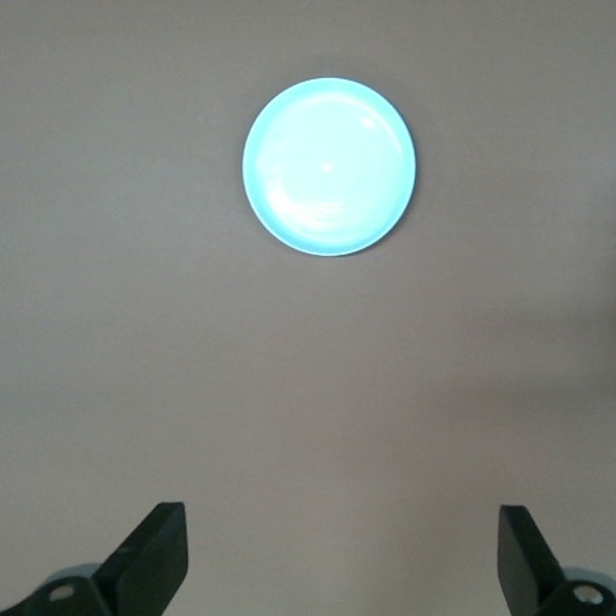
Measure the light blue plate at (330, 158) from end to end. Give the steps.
True size ≈ 18.5 cm
Endpoints: (329, 78), (329, 255)
Size in the image = 255 - 78 = 177 px
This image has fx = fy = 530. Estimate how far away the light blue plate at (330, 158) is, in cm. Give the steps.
Distance from the camera = focal length · true size / size in the image = 530 · 18.5 / 177 = 55.4 cm
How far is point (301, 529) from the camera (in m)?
0.65
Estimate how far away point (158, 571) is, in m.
0.13
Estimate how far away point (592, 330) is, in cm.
59.7
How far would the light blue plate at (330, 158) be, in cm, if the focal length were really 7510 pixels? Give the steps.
Distance from the camera = focal length · true size / size in the image = 7510 · 18.5 / 177 = 784.9 cm
